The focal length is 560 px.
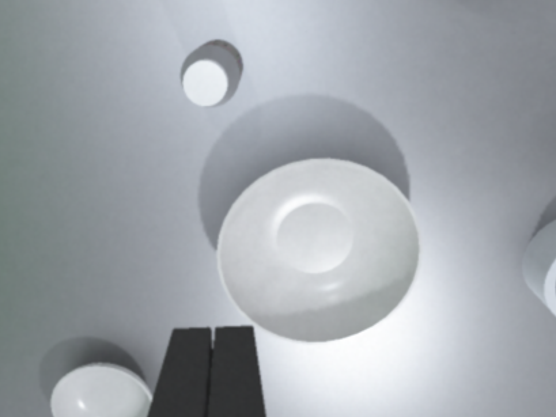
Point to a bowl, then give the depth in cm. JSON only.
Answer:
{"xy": [320, 251], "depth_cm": 55.7}

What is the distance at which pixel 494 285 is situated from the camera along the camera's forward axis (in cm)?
57.9

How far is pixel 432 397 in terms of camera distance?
0.625 meters

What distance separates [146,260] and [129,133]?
129 millimetres

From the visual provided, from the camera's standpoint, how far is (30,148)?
520 millimetres

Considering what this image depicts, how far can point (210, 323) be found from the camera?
1.927 feet

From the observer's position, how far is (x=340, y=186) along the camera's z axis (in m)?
0.529

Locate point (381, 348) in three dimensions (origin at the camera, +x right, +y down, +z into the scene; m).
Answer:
(0.111, 0.150, 0.602)

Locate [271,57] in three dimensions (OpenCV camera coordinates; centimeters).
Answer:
(-0.6, -13.1, 49.8)

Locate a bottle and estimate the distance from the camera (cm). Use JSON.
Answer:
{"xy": [212, 74], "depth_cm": 38.5}

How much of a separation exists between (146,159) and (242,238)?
117mm

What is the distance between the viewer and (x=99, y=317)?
22.91 inches

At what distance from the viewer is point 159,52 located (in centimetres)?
49.4

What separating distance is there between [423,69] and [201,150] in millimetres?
209

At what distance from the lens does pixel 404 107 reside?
0.516m
